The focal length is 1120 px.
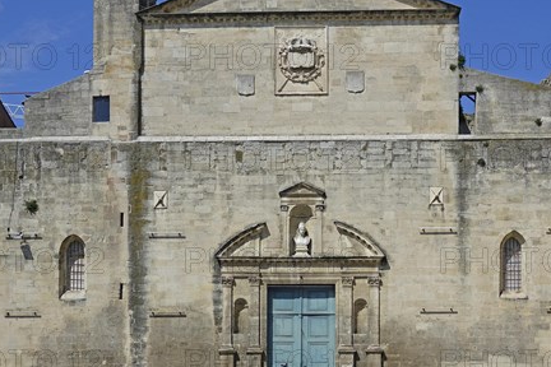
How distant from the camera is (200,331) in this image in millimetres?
29790

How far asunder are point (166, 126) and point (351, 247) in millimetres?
6015

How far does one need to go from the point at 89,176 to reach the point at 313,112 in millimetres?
6266

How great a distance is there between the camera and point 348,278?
29.6 metres

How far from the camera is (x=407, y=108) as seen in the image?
98.8 feet

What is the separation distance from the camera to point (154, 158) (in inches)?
1197

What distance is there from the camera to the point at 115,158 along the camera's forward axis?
1201 inches

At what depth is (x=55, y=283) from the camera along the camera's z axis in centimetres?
3022

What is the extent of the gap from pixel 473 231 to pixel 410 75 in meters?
4.51

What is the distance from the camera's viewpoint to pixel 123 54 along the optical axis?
3088cm

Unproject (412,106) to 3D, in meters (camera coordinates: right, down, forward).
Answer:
(3.68, -2.07, 30.11)

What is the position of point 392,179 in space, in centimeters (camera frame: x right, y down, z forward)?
(311, -12, 2987)

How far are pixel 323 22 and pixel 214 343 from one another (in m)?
9.10

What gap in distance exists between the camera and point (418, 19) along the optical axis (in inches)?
1189

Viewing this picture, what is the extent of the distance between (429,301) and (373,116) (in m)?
5.17

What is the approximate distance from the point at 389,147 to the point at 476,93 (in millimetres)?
2775

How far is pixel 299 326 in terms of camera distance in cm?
2987

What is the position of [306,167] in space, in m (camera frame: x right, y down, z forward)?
(0.84, -0.43, 30.12)
